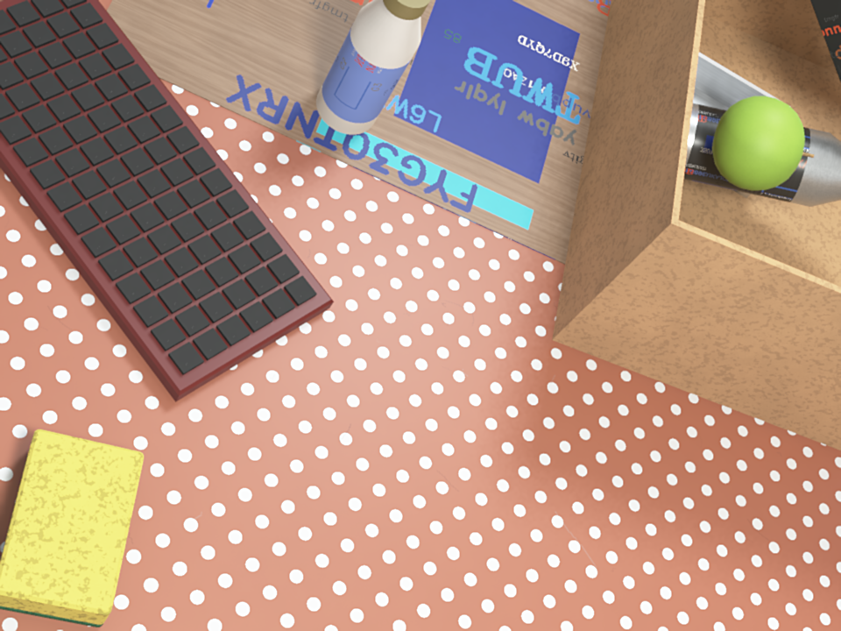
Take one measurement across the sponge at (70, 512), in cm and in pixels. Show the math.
Actual size ≈ 10.2 cm
Edge pixels: (48, 618), (86, 440)
Apparent size = √((86 − 48)² + (618 − 440)²) = 182 px
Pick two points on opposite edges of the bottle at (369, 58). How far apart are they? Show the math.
Actual size ≈ 4.6 cm
Edge pixels: (342, 45), (402, 74)
Apparent size = √((402 − 342)² + (74 − 45)²) = 67 px
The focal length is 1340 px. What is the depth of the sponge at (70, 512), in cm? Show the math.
Depth = focal length × actual size ÷ apparent size = 1340 × 10.2 ÷ 182 = 75.1 cm
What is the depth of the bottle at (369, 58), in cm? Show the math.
Depth = focal length × actual size ÷ apparent size = 1340 × 4.6 ÷ 67 = 92.0 cm
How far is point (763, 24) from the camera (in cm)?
117.6
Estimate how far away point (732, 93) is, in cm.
111.9
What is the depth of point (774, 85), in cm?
117.1
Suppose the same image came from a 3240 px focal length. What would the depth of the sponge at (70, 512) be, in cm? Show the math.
Depth = focal length × actual size ÷ apparent size = 3240 × 10.2 ÷ 182 = 181.6 cm
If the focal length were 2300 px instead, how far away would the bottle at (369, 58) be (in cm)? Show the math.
Depth = focal length × actual size ÷ apparent size = 2300 × 4.6 ÷ 67 = 157.9 cm
